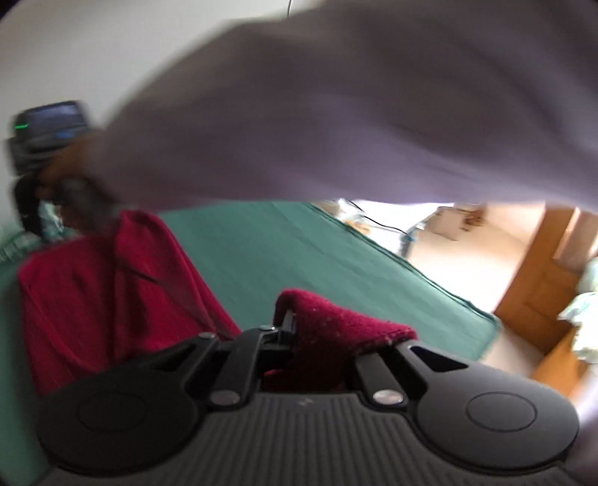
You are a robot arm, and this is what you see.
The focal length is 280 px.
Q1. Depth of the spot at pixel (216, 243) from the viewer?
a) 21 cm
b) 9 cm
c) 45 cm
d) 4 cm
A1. c)

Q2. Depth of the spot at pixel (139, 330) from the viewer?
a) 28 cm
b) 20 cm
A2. a)

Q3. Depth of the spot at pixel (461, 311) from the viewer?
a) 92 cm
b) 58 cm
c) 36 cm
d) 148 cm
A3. c)

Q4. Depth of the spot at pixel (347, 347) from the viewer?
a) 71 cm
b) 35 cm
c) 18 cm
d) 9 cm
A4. d)

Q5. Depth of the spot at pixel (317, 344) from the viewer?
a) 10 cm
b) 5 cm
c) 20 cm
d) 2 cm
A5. a)

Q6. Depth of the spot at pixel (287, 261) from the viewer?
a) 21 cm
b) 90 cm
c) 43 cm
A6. c)

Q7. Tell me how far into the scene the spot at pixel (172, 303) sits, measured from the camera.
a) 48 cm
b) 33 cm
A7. b)

